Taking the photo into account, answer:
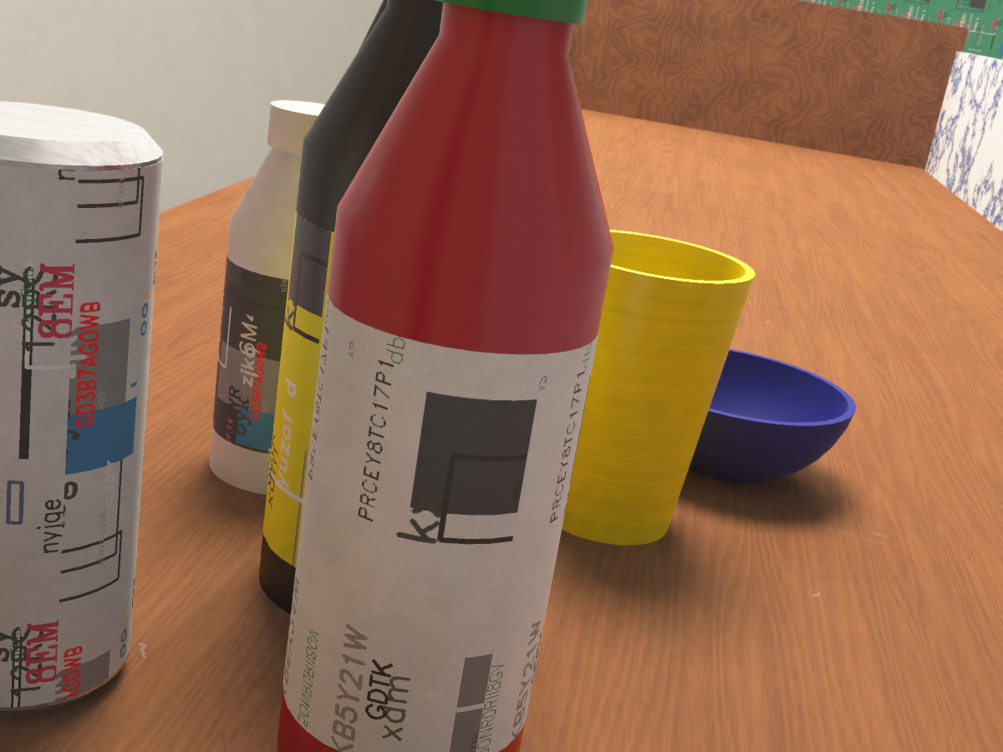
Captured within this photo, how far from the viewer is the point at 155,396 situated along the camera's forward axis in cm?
48.3

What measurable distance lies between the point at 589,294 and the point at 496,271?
2.4 centimetres

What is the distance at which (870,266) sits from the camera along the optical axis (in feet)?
3.207

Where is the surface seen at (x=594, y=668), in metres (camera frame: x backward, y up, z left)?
(-0.342, -0.082, -0.026)

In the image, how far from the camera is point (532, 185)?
231 millimetres

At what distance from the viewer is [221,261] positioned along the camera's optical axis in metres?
0.690

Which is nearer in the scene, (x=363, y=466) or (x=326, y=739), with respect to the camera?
(x=363, y=466)

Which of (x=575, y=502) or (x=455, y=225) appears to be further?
(x=575, y=502)

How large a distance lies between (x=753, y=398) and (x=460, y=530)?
316 millimetres

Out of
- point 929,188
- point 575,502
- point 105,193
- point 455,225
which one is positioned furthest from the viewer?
point 929,188

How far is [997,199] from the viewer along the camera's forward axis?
4.395ft

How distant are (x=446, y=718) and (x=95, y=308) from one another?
11.4 cm

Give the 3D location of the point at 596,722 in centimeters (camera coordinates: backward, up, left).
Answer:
(-31.7, -9.0, -2.5)

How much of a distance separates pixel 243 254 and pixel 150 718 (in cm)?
15.9

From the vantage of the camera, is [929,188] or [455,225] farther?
[929,188]

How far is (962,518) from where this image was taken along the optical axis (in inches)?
19.39

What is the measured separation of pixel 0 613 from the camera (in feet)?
0.885

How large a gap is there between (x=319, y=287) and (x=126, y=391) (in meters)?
0.063

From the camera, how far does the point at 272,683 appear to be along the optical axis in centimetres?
31.1

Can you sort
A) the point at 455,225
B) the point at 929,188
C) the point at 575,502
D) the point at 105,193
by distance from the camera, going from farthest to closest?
the point at 929,188, the point at 575,502, the point at 105,193, the point at 455,225

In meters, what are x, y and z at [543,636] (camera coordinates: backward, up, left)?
(-0.354, -0.075, -0.012)

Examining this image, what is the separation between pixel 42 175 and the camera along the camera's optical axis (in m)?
0.241

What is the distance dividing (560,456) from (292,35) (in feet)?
12.636
